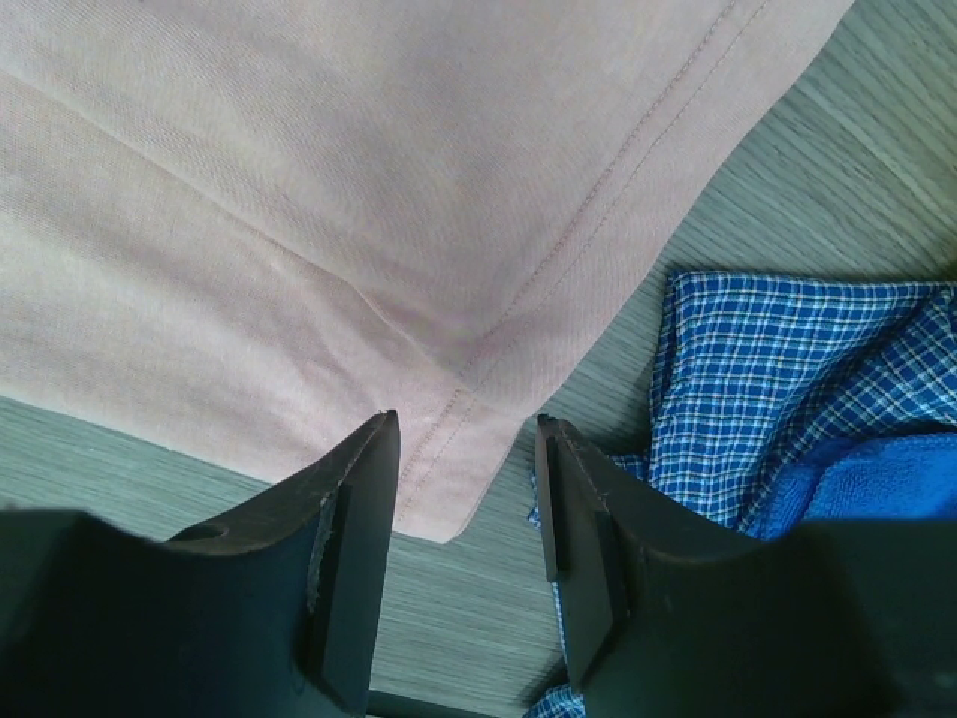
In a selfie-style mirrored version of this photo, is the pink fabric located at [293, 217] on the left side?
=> No.
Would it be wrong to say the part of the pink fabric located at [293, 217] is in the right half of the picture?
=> Yes.
